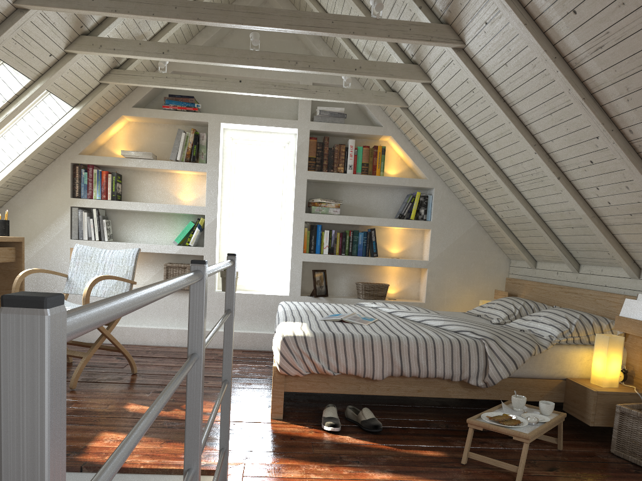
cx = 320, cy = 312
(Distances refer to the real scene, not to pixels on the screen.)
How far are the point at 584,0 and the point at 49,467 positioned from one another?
218cm

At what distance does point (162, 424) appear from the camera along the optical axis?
256 centimetres

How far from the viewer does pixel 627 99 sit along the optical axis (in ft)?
6.74

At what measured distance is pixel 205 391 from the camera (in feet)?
10.4

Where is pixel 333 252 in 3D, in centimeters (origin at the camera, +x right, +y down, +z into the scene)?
(10, -49, 452)

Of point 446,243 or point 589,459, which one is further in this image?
point 446,243

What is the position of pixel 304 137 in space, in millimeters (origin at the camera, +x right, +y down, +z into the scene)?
(-131, -1379, 4351)

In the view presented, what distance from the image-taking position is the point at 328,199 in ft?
14.5

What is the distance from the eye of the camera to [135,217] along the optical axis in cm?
453

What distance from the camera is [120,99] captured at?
4.18 metres

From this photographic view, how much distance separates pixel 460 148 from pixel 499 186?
0.36 meters

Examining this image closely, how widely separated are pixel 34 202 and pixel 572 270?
3948 mm

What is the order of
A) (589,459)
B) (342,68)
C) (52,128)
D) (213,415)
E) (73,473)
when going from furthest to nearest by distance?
(52,128) > (342,68) > (589,459) > (73,473) > (213,415)

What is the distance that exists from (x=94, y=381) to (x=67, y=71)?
186 centimetres

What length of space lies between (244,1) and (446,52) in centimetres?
207

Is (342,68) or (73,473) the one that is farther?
(342,68)

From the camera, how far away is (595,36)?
1.95 meters

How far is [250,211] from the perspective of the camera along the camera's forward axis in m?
4.75

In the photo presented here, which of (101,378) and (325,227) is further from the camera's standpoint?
(325,227)

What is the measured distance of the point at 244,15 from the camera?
8.46 ft

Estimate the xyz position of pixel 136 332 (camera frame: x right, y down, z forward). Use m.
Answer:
(-1.46, 0.16, 4.37)

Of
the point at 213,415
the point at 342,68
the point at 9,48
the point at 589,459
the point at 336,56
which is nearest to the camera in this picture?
the point at 213,415

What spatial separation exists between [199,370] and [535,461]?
5.86ft
